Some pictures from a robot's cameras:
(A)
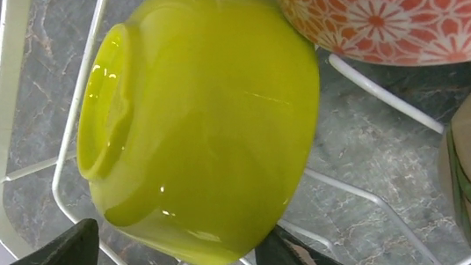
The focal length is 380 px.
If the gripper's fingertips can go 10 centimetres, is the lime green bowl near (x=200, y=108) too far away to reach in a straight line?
No
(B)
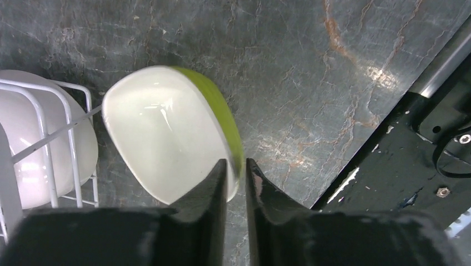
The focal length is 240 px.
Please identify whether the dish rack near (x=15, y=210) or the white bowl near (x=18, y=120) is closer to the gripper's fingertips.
The dish rack
